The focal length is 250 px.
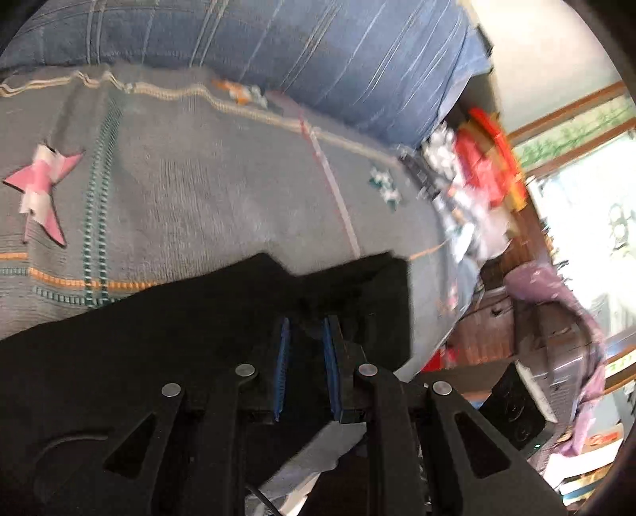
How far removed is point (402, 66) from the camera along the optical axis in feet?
1.088

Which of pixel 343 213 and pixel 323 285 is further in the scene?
pixel 343 213

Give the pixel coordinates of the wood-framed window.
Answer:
[588,167]

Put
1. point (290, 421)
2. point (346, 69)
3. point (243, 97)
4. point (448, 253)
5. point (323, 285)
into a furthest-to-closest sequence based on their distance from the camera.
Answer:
point (448, 253), point (346, 69), point (243, 97), point (323, 285), point (290, 421)

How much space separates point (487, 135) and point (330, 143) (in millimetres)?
552

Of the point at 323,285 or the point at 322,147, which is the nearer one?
the point at 323,285

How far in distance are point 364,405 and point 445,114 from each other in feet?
2.387

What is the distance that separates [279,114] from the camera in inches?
11.13

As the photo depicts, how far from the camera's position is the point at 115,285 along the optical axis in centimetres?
11.4

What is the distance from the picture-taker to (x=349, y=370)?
0.266ft

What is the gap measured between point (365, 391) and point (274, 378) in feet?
0.103

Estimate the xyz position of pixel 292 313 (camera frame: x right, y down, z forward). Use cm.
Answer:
(-1.2, 4.1, 17.9)

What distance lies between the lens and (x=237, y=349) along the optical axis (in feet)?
0.471

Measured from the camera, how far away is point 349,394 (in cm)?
7.1

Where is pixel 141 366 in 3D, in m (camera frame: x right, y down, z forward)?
(-0.091, 0.059, 0.101)

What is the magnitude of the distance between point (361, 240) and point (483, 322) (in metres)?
1.241

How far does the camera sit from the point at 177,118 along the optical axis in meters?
0.179

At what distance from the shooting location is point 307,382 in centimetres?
16.7
